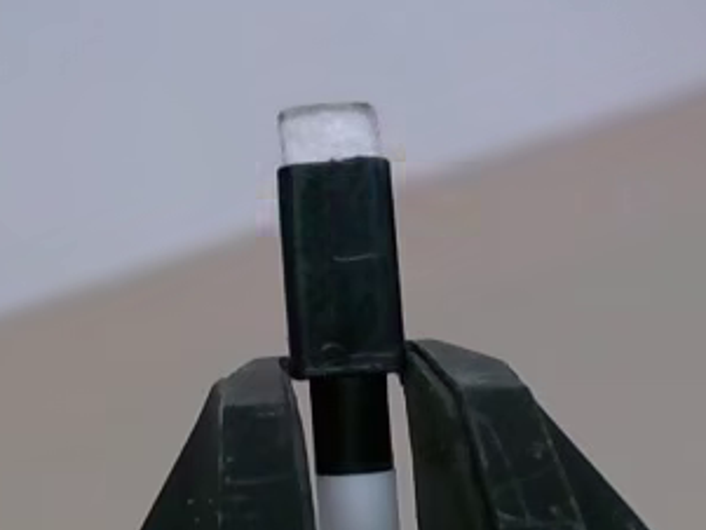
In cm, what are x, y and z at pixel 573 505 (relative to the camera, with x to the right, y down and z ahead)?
(1.7, 1.8, 7.1)

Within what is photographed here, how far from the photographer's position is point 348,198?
10.7cm

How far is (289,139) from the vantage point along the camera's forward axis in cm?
10.7

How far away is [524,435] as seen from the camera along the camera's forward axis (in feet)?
0.256

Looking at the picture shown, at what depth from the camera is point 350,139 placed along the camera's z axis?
107mm

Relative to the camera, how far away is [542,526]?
0.228ft

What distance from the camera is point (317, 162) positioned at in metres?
0.107

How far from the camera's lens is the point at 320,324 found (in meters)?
0.104

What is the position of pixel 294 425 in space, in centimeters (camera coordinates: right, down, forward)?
(-0.5, 1.4, 8.0)

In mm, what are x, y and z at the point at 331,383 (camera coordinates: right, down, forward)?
(-3, 13, 103)

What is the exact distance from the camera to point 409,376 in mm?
100

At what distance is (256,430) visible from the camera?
0.079 metres
